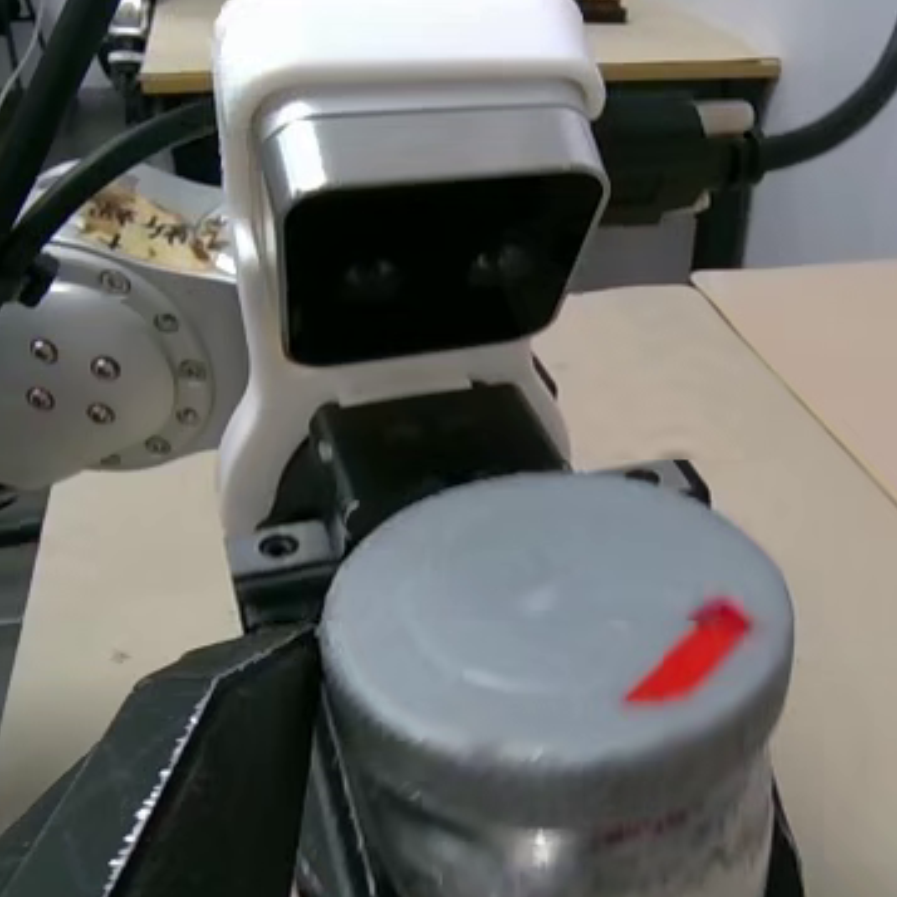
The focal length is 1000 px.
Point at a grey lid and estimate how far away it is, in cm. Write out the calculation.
Position in the image: (496, 624)
Edge pixels: (325, 650), (790, 650)
Size in the image = 790 - 325 = 465 px
Real size ~ 4.3 cm
Distance = focal length * real size / size in the image = 1000 * 4.3 / 465 = 9.2 cm
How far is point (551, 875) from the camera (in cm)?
8.7
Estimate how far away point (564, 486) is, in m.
0.12
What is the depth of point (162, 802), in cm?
6.4
